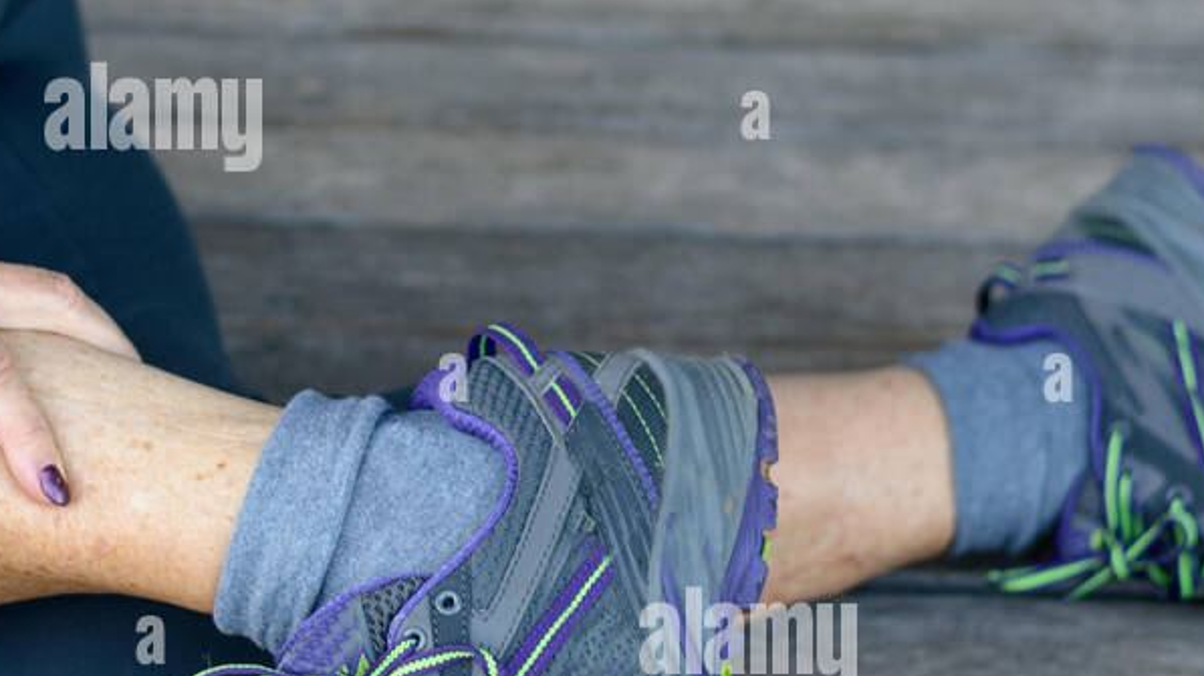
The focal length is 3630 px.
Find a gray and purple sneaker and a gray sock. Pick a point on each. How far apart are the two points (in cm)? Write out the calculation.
Gray and purple sneaker: pixel (555, 672), depth ≈ 111.8 cm
Gray sock: pixel (347, 509), depth ≈ 111.7 cm
Gap across the image ≈ 8.1 cm
Depth gap = 111.8 − 111.7 = 0.1 cm
Total distance = √(gap across the image² + depth gap²) = √(8.1² + 0.1²) = 8.1 cm
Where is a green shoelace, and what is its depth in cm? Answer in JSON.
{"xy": [1186, 555], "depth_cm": 132.4}
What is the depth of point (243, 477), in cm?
112.1
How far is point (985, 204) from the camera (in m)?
1.594
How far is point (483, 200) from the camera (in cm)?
159.8
